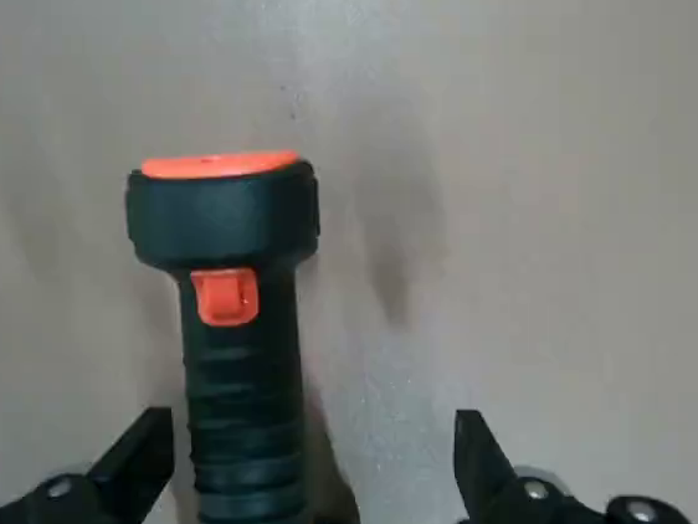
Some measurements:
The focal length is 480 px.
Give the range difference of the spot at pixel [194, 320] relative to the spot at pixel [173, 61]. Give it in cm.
About -4.9 cm.

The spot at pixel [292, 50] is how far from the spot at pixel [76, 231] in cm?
I get 10.3 cm.

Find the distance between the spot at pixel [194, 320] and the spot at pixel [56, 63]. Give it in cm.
I get 11.5 cm.

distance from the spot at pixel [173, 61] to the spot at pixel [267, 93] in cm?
Estimated: 3.5 cm.

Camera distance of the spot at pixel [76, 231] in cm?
The spot at pixel [76, 231] sits about 17.6 cm away.

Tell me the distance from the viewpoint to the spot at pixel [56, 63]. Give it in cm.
Around 16.5 cm.

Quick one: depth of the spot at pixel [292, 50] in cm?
It's roughly 17.0 cm from the lens.

